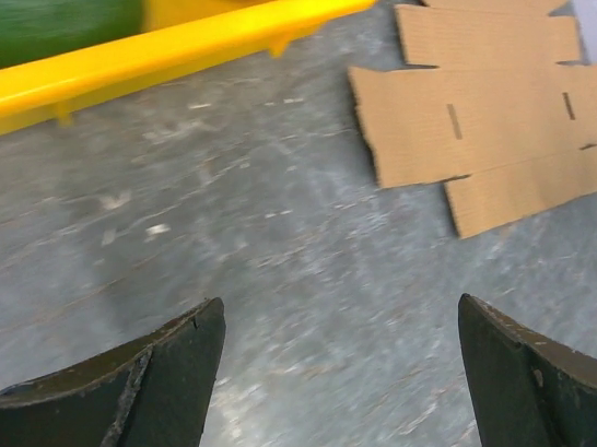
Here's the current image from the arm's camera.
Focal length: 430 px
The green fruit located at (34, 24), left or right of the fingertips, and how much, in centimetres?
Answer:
11.5 cm left
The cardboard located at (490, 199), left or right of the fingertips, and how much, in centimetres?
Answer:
12.6 cm right
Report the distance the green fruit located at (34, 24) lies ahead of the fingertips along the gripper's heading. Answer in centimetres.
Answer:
approx. 8.9 cm
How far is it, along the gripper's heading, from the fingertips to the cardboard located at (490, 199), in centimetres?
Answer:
approx. 18.7 cm
